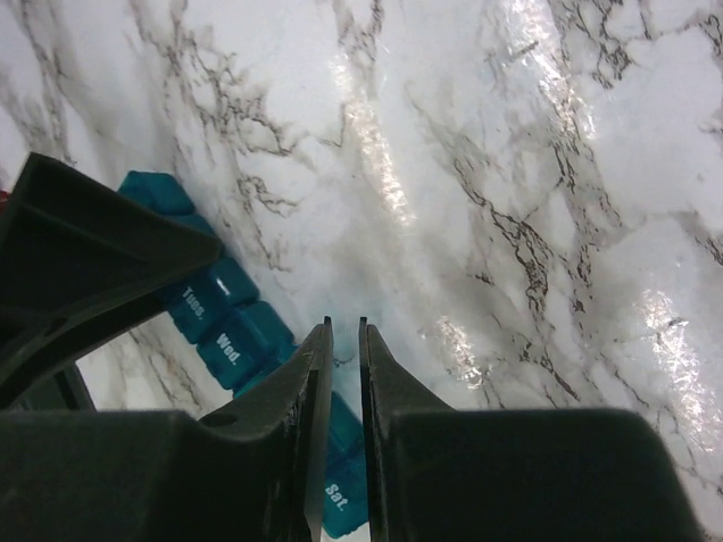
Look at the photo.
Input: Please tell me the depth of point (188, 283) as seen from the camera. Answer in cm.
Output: 21.6
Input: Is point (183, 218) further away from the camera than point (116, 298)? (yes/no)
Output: yes
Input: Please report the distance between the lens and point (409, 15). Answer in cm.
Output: 17.2
